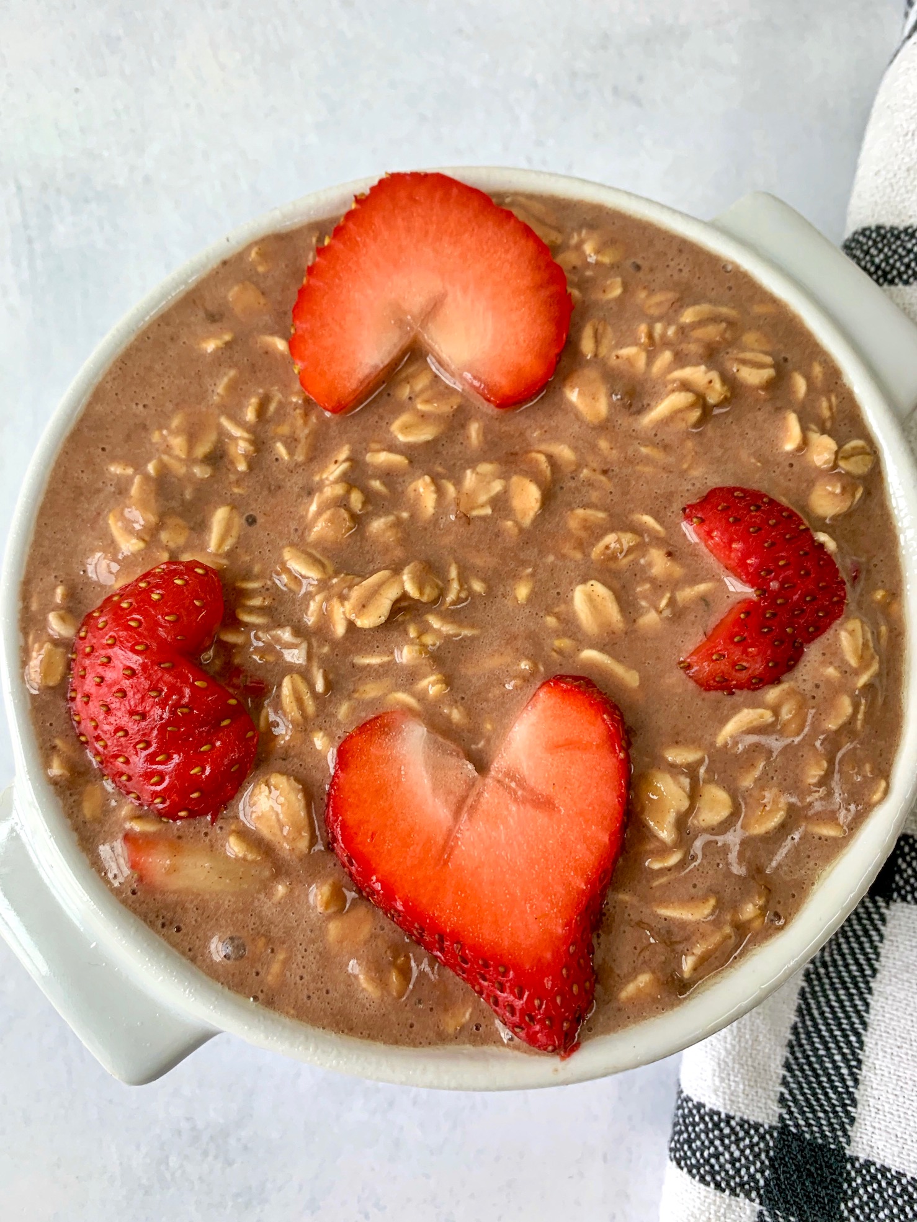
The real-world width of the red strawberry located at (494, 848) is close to 3.5 centimeters.
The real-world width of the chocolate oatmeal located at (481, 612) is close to 11.7 centimeters.
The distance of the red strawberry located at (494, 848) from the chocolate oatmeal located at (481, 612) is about 3.1 centimeters.
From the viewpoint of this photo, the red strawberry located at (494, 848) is 21.2 centimeters away.
